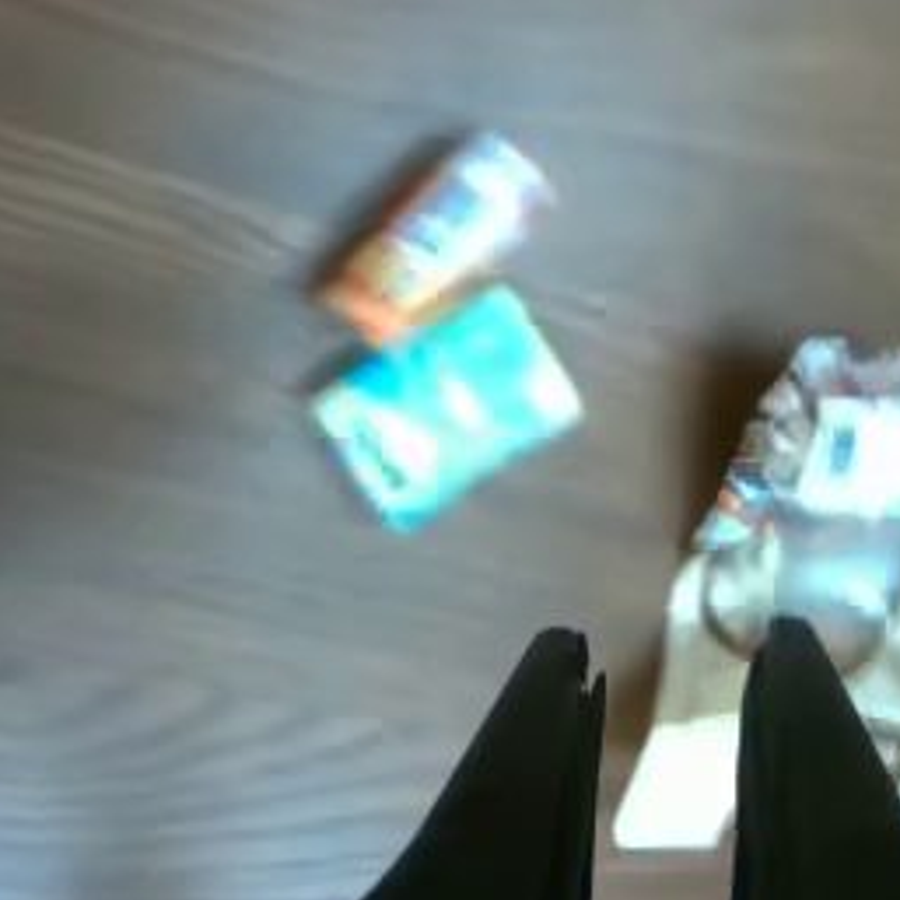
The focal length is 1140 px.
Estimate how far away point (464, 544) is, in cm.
40.4
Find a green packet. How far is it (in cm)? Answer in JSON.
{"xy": [453, 400], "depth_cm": 36.9}
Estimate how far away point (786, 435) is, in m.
0.409
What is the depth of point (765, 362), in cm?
43.8
